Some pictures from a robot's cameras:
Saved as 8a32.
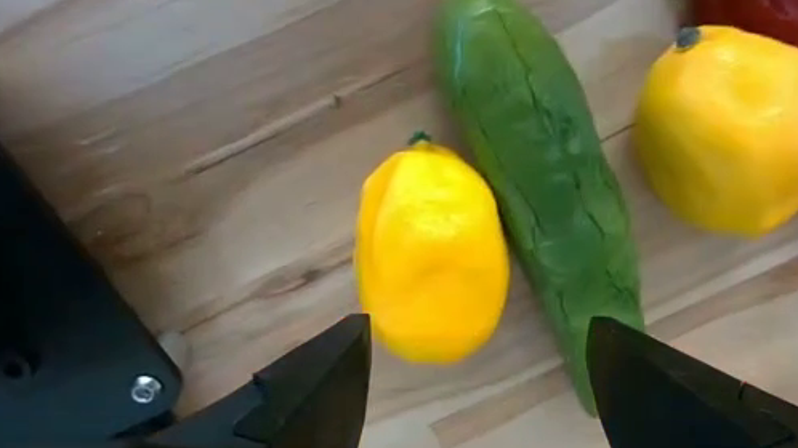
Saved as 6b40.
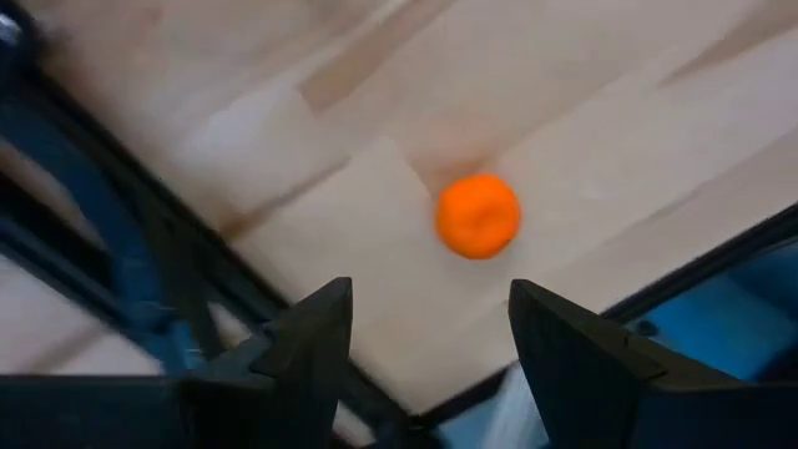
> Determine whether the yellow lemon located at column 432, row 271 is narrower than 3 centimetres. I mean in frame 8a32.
No
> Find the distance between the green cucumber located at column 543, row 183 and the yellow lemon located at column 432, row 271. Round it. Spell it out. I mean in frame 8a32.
Four centimetres
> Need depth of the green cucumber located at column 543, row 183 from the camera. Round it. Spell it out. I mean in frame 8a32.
Fifteen centimetres
